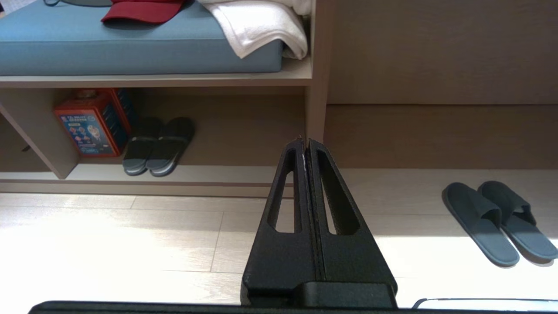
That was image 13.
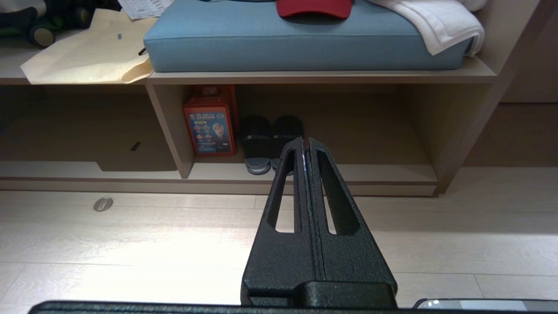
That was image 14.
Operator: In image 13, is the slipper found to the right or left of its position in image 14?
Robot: right
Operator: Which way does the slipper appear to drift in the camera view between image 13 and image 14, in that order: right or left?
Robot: left
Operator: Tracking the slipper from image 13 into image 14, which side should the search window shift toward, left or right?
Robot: left
